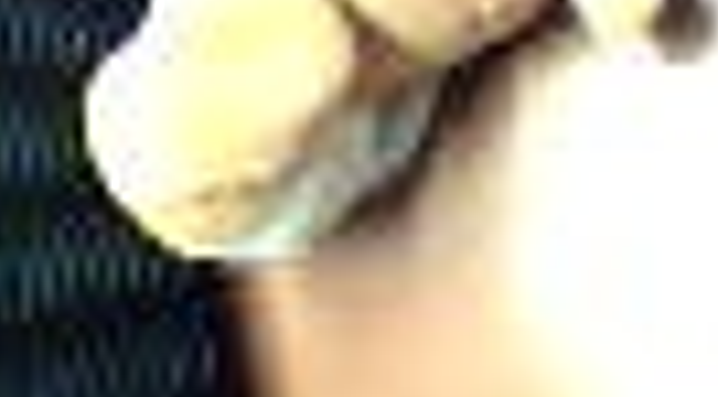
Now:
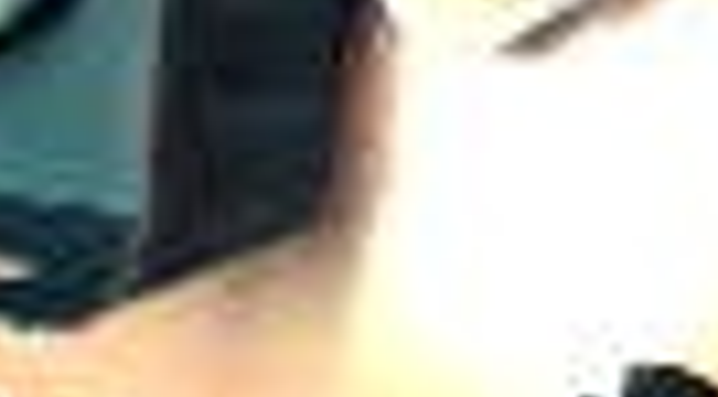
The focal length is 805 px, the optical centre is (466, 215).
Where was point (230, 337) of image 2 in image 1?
out of view
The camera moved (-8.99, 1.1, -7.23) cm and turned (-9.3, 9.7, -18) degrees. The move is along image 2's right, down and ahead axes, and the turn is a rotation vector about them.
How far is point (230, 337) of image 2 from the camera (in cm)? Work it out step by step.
Match in image 1: out of view, so can't triangulate
Depth by eye ≈ 38.3 cm
